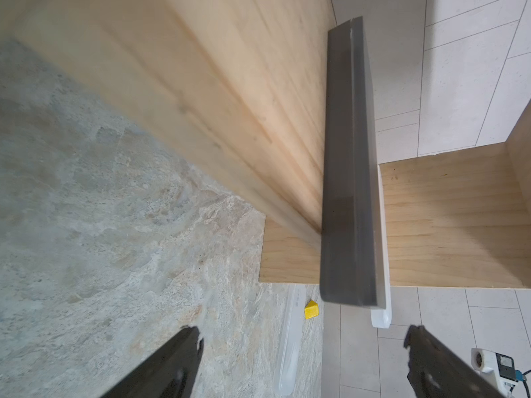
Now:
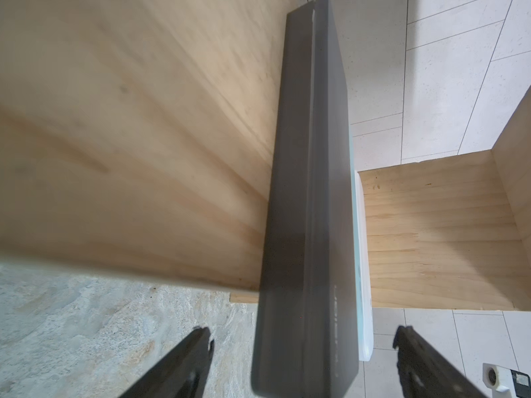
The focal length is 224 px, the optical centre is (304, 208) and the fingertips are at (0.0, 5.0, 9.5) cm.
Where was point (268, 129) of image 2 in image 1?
[322, 124]
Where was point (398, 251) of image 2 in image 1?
[414, 236]
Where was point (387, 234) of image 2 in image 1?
[404, 220]
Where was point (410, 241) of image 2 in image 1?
[426, 227]
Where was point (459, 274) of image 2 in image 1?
[472, 256]
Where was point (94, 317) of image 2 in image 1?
[160, 278]
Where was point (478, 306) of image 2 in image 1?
[490, 284]
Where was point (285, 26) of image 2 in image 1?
[327, 42]
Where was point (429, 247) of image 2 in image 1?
[444, 232]
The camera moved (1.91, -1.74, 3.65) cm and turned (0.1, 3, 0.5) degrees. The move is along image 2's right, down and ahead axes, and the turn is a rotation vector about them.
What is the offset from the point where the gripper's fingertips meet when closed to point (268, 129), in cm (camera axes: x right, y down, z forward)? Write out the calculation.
In image 1: (322, 124)
Lens distortion: small
Corrected for the turn = (322, 124) rotated by (-0.1, -3, -0.5) degrees = (309, 125)
Disparity in x = 309 − 268 = 41 px
Pixels from centre = 309 − 304 = 5 px
Depth = (focal length × move right − pixels from centre × move ahead) ÷ disparity = (224 × 1.91 − 5 × 3.65) ÷ 41 = (427.84 − 18.25) ÷ 41 = 409.59 ÷ 41 = 10.0 cm
Right of the camera ≈ -1.6 cm
Down from the camera ≈ -3.3 cm
From the fingertips = (right, down, depth) − fingertips = (-1.6, -3.3, 10.0) − (0.0, 5.0, 9.5) = (-1.6, -8.3, 0.5) cm
Between the fingers? no
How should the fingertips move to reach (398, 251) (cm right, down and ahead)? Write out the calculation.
In image 1: (414, 236)
Lens distortion: small
Corrected for the turn = (414, 236) rotated by (-0.1, -3, -0.5) degrees = (400, 235)
Disparity in y = 235 − 251 = -16 px
Pixels from centre = 235 − 208 = 27 px
Depth = (focal length × move down − pixels from centre × move ahead) ÷ disparity = (224 × (-1.74) − 27 × 3.65) ÷ (-16) = (-389.76 − 98.55) ÷ (-16) = -488.31 ÷ (-16) = 30.5 cm
Right of the camera ≈ 12.7 cm
Down from the camera ≈ 5.5 cm
From the fingertips = (right, down, depth) − fingertips = (12.7, 5.5, 30.5) − (0.0, 5.0, 9.5) = (12.7, 0.5, 21.0) cm
Between the fingers? no
